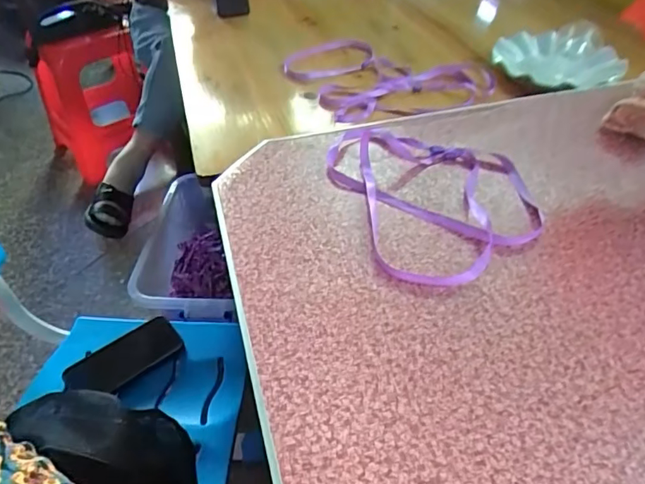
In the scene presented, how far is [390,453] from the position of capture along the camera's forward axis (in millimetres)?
293

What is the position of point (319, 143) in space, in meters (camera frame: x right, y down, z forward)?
(-0.003, -0.105, 0.522)

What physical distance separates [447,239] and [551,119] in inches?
10.75

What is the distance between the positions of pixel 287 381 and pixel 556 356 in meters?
0.186

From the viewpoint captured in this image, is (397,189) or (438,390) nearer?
(438,390)

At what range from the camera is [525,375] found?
1.078 feet

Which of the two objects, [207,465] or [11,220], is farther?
[11,220]

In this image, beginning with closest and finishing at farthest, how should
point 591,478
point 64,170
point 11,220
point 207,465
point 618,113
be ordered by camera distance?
point 591,478 → point 618,113 → point 207,465 → point 11,220 → point 64,170

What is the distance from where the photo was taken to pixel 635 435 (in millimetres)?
298

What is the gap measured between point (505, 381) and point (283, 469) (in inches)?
6.12

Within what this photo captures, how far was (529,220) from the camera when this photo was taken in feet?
1.428

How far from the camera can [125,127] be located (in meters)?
1.527

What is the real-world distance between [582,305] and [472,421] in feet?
0.442

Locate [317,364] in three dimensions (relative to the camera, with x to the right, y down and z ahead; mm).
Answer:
(-4, 85, 337)

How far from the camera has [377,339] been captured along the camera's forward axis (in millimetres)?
351

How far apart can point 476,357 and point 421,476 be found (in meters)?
0.093

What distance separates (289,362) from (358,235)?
0.457 ft

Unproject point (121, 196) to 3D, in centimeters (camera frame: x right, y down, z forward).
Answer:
(-47.3, -10.8, 114.9)

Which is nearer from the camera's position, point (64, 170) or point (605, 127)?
point (605, 127)

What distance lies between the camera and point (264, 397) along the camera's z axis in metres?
0.320

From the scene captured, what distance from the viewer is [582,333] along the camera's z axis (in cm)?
35.0

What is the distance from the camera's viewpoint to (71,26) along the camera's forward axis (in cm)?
168.0

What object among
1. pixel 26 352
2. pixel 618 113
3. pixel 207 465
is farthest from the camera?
pixel 26 352
